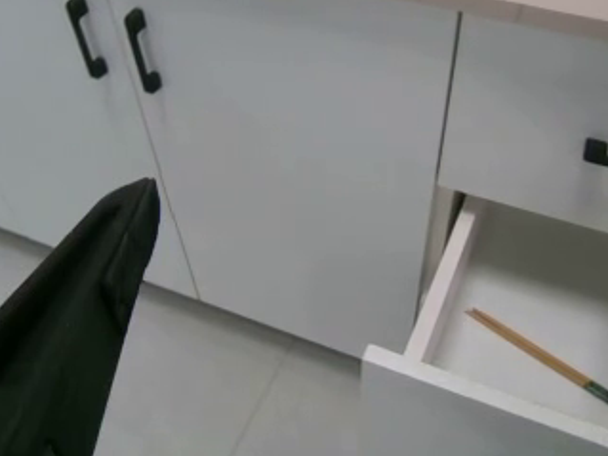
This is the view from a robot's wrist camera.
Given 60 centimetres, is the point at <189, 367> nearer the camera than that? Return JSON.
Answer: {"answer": false}
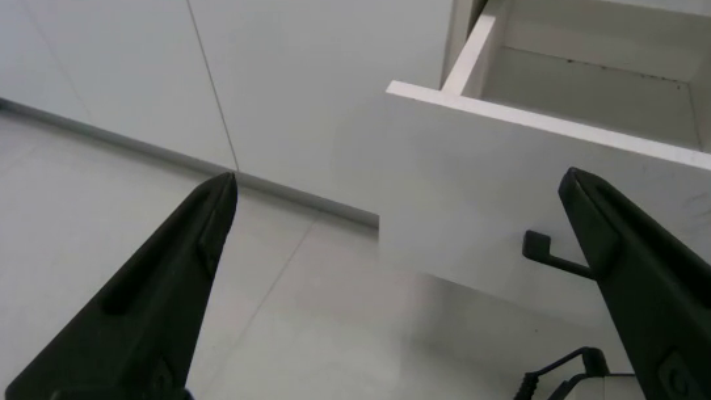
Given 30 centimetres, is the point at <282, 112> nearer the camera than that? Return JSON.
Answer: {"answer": false}
